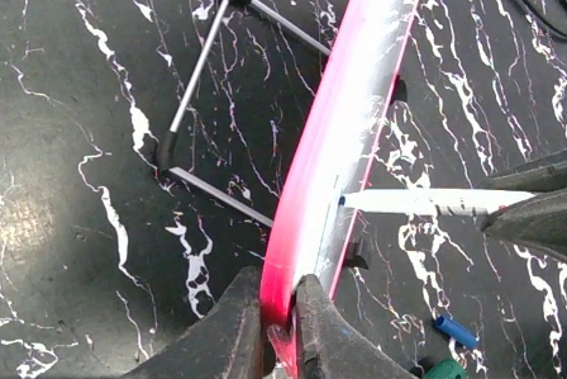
### Need to know: does aligning with the white marker at (428, 202) require a leftward move of the jaws? Answer yes or no.
no

### gripper has to go right for the board at (338, 138)? Answer yes or no.
yes

